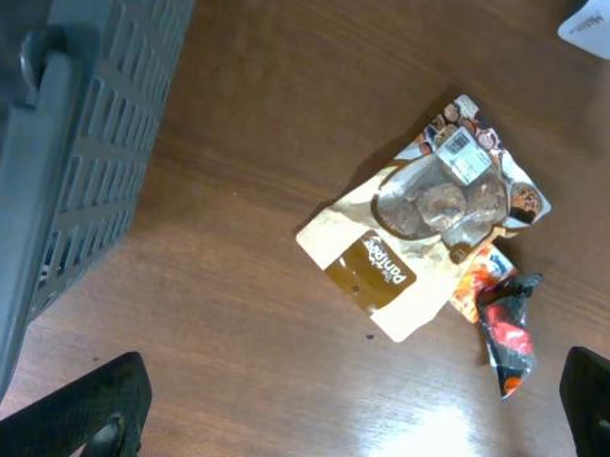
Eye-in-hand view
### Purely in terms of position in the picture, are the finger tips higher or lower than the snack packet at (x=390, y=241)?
Lower

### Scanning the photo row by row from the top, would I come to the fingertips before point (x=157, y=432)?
Yes

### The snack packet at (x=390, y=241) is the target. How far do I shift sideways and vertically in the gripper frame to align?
Right by 30 millimeters, down by 127 millimeters

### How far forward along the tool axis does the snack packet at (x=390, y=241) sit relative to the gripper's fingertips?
Approximately 299 millimeters

